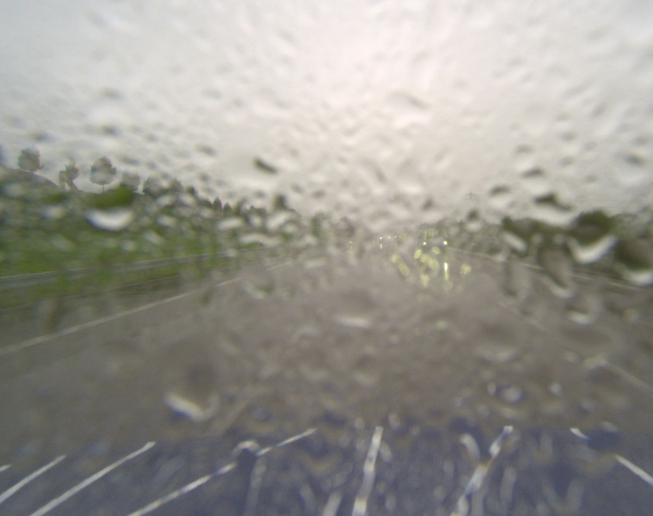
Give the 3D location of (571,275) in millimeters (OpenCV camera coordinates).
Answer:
(8499, 611, 12075)

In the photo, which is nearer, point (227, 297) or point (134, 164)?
point (227, 297)

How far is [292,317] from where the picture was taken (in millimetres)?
7977

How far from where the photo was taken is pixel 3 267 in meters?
15.3

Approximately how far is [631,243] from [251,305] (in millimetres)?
11522

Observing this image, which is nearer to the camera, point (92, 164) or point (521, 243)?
point (521, 243)

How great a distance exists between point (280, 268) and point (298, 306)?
10.6m

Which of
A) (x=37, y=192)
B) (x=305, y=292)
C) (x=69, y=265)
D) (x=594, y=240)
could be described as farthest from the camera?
(x=37, y=192)

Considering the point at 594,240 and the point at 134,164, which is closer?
the point at 594,240

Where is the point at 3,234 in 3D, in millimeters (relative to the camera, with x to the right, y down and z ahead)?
(-22260, -1784, 30475)

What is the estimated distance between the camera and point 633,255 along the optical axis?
1051 cm

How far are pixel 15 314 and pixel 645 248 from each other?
16209mm

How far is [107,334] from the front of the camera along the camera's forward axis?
747 cm

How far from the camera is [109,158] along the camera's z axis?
58331mm

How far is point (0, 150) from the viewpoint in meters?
45.0

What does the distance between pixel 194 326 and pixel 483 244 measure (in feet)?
77.4

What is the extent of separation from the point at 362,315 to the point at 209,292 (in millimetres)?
5945

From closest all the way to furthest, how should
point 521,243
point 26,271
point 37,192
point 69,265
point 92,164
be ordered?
point 26,271 → point 69,265 → point 521,243 → point 37,192 → point 92,164

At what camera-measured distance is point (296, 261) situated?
79.3 feet

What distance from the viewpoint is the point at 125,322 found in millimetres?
8410

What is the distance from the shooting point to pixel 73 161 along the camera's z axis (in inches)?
2124

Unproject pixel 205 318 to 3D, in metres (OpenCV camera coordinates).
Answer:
(-2.37, 1.21, 8.40)

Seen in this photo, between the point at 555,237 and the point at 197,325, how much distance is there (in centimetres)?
1578
